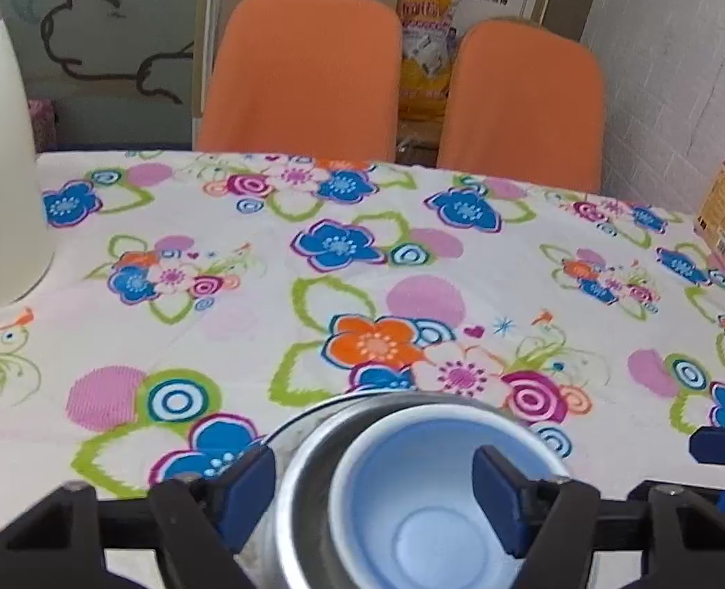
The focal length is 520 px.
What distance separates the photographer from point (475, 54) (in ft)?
3.14

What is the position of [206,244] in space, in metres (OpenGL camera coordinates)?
(-0.137, 0.045, -0.438)

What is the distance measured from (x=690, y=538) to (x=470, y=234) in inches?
17.98

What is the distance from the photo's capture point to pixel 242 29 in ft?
2.91

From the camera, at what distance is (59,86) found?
52.72 inches

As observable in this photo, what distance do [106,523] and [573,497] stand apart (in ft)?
0.30

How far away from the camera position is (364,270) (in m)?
0.44

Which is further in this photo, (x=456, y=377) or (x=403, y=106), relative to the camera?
(x=403, y=106)

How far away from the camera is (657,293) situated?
0.50m

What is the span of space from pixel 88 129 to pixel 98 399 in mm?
1487

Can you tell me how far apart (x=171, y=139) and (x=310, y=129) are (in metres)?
0.78

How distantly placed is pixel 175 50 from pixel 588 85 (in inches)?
44.90

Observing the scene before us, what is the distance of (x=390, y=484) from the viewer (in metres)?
0.24

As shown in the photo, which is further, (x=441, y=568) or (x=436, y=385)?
(x=436, y=385)

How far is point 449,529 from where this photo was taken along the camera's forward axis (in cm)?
24.4

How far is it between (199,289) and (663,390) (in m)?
0.39

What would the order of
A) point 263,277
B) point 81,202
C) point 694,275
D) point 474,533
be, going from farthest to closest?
point 694,275, point 81,202, point 263,277, point 474,533

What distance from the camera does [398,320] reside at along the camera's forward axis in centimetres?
39.8

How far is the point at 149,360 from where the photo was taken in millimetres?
329

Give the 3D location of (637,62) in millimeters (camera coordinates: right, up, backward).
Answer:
(689, 607, -1087)

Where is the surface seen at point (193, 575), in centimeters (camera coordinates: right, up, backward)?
(-2.5, -3.9, -6.3)

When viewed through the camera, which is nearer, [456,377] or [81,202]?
[456,377]

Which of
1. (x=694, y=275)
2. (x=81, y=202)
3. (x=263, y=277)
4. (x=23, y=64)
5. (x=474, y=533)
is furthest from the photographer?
(x=23, y=64)
